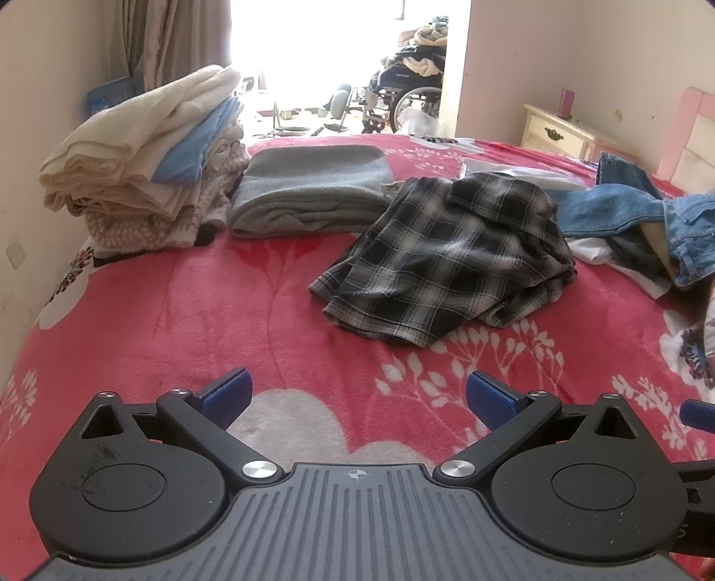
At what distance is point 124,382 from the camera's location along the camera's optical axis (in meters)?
0.24

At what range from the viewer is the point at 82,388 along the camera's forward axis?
22.4cm

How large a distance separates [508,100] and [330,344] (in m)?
1.62

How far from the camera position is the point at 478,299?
11.61 inches

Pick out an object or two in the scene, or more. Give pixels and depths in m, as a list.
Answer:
- plaid shirt (447, 268): 0.306 m
- bed (224, 313): 0.310 m

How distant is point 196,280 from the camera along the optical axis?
344 millimetres

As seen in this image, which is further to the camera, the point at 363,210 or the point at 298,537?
the point at 363,210

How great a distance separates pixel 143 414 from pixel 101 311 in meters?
0.32

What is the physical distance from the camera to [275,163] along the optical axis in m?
0.50

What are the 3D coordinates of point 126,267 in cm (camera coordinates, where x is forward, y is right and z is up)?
(35.7, -30.2, 3.8)

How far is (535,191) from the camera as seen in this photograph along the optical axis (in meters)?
0.34

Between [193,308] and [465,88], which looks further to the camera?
[465,88]

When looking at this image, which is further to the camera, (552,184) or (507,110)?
(507,110)

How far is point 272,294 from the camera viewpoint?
13.13 inches

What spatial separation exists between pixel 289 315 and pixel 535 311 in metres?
0.26

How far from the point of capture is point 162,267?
0.36 meters

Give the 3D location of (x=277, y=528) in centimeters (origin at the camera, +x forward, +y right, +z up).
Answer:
(4.3, -1.3, -3.7)
